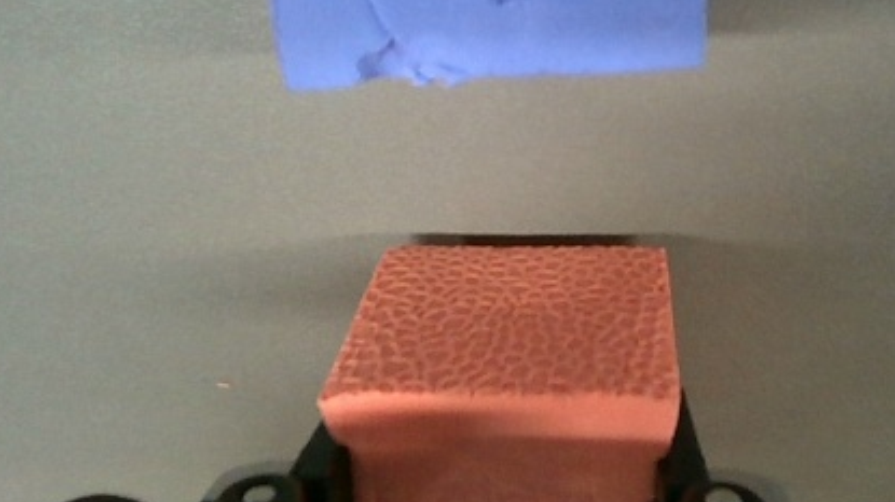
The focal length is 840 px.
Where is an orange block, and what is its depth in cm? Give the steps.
Pixel: (499, 401)
Opposite edges: (350, 448), (665, 448)
Apparent span = 665 - 350 = 315 px
Actual span ≈ 5.0 cm
Distance from the camera = focal length × actual span / apparent span = 840 × 5.0 / 315 = 13.3 cm
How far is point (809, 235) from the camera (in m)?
0.18
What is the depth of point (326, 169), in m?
0.19
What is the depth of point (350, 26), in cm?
11.4
